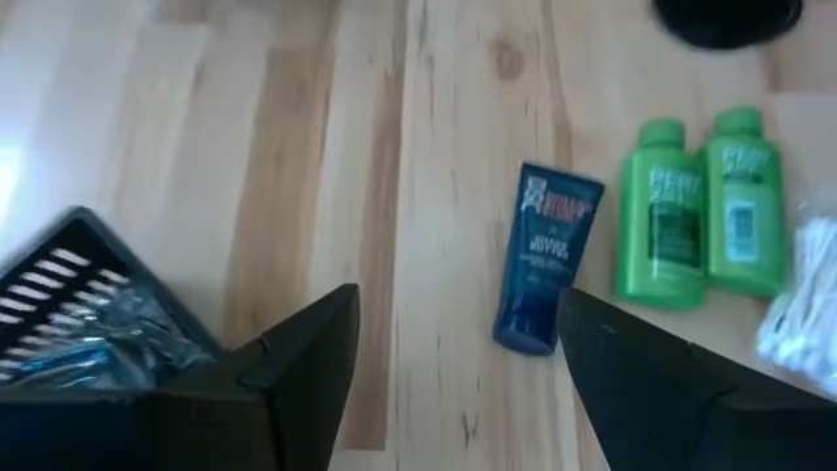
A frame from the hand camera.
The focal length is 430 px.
Suppose the arm on whichever side of the frame is closer handles the navy tube. Is that the right-side arm? Format: JSON
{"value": "yes"}
Suppose the image is cut in two down the middle and only the left piece is saved. Is the navy tube in the saved piece? Format: JSON
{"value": "no"}
